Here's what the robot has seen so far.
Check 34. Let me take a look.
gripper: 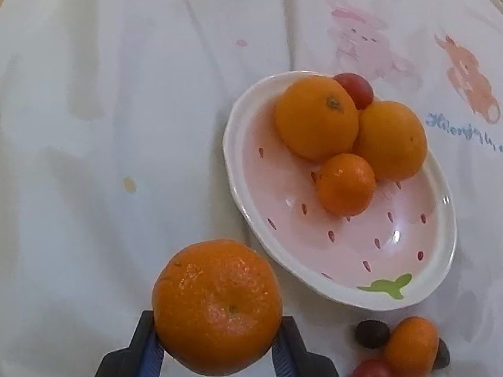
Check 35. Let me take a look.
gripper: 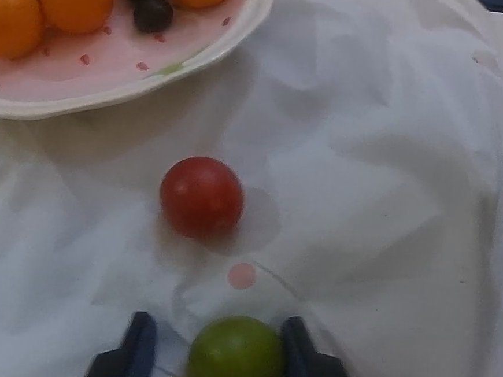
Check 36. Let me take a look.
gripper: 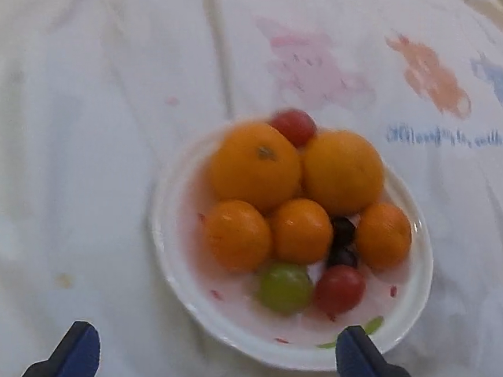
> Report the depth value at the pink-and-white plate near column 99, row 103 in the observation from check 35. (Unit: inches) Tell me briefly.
It's 4.7 inches away.
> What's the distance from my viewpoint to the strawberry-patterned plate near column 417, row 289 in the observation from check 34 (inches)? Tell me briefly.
Roughly 8.4 inches.
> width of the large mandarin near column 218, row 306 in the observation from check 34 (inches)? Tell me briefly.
Approximately 1.6 inches.
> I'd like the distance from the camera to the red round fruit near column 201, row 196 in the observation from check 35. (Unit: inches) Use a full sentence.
The camera is 4.8 inches from the red round fruit near column 201, row 196 in the observation from check 35.
